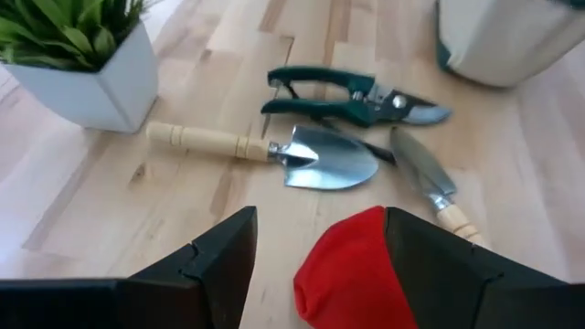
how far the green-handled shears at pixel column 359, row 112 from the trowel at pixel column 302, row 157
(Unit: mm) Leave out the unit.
65
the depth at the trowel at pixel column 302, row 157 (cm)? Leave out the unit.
22.9
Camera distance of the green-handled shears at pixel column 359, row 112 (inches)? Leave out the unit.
9.8
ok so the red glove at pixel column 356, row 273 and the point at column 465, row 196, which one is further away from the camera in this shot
point at column 465, row 196
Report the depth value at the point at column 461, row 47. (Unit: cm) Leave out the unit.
26.7
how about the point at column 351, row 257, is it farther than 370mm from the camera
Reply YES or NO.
NO
